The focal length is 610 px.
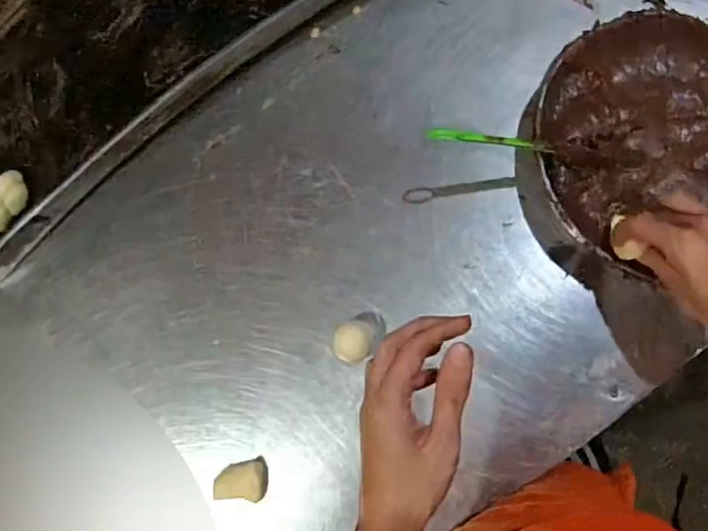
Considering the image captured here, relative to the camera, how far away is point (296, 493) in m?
0.544

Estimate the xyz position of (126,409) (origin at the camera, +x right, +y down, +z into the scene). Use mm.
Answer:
(-245, 143, 605)

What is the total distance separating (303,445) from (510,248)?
25.9 cm

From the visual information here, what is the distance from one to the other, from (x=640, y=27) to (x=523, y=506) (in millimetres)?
426

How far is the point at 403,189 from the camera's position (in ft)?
1.799

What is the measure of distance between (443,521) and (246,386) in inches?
8.91

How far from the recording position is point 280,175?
0.580 m

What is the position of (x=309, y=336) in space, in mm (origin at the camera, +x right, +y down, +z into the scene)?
(-42, 65, 564)

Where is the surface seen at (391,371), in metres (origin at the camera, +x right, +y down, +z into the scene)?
(0.024, 0.067, 0.383)

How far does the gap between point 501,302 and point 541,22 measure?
275 mm

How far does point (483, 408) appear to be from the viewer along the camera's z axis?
0.520 metres

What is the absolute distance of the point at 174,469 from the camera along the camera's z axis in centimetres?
58.5

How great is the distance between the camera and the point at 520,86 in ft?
1.768

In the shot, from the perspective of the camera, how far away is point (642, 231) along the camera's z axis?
1.343ft

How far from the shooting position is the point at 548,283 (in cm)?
51.5

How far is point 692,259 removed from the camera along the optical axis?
365 millimetres

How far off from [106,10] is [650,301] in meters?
0.673
